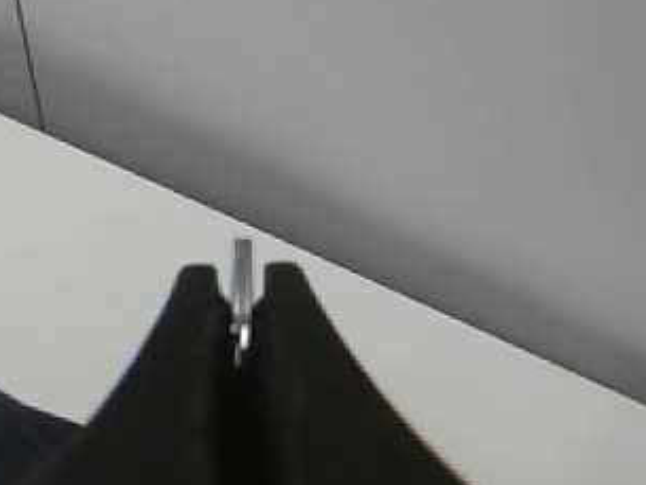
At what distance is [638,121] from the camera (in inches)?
13.40

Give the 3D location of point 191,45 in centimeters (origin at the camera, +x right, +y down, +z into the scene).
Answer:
(-5.6, -8.4, 43.8)

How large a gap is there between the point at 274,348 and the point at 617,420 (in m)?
0.308

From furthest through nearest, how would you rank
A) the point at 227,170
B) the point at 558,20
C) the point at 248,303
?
the point at 227,170 → the point at 558,20 → the point at 248,303

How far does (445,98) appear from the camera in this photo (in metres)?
0.380

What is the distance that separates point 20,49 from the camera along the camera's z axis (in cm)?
51.6

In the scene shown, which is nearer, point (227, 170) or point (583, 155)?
point (583, 155)

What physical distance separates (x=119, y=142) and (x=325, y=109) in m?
0.151

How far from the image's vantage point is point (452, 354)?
39.9cm

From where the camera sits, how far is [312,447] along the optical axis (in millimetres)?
83

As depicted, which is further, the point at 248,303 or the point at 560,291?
the point at 560,291

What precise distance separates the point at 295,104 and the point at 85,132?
0.517 ft

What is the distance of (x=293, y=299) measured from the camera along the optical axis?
107mm

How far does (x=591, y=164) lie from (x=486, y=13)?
0.065 metres

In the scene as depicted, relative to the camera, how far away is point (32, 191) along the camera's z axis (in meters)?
0.439

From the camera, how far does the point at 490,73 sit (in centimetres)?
35.9

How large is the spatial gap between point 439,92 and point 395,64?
0.063 feet

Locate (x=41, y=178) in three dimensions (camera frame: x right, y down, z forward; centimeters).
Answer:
(-12.2, -2.7, 44.4)

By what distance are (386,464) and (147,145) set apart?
0.448 metres

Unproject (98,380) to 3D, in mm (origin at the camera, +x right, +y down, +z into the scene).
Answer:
(-82, 50, 382)

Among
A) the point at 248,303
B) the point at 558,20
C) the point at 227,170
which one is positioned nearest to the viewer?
the point at 248,303

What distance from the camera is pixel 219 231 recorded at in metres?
0.428

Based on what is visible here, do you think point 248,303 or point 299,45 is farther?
point 299,45
